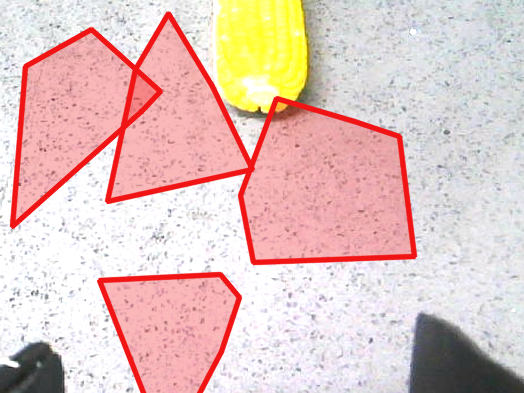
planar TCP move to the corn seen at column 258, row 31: Right by 1.1 centimeters, then up by 6.1 centimeters
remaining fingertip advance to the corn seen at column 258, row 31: 21.5 centimeters
